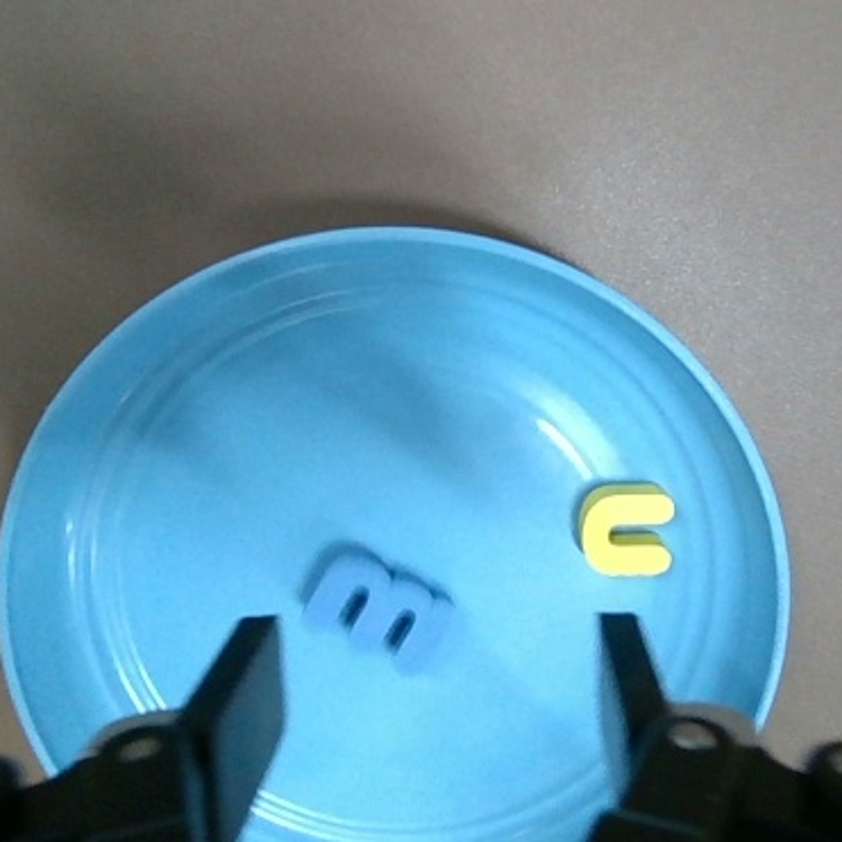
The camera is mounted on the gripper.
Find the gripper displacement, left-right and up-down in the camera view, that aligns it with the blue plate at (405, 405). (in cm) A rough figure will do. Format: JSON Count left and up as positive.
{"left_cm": 1, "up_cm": 3}

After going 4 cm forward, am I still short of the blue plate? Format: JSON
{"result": true}

